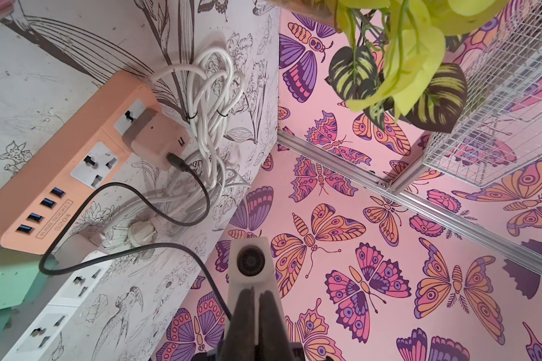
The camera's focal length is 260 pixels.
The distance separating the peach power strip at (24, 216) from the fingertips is 19.3 centimeters.
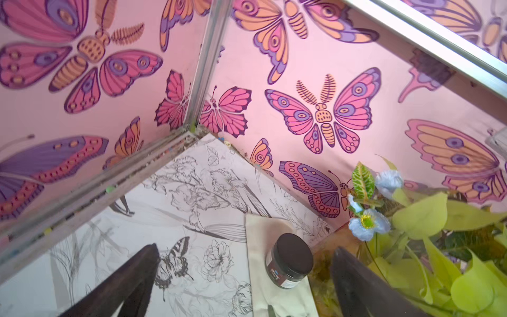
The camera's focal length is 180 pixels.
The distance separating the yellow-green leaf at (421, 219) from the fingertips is 24.9 centimeters.
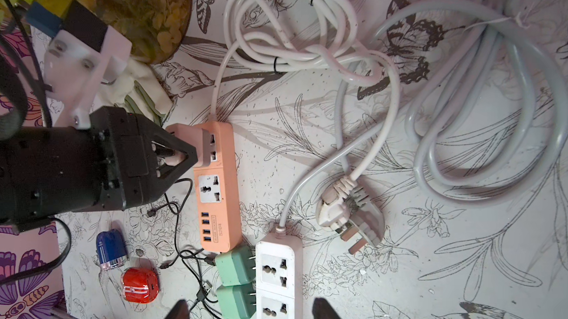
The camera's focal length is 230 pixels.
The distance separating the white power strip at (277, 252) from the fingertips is 17.2 centimeters.
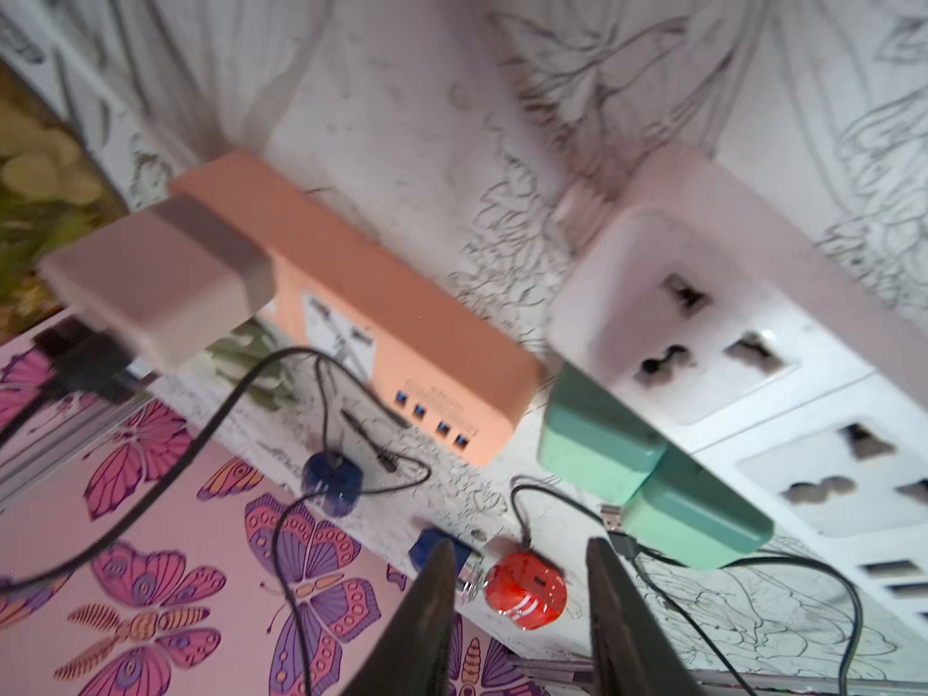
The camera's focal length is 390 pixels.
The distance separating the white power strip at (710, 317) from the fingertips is 6.9 centimeters.
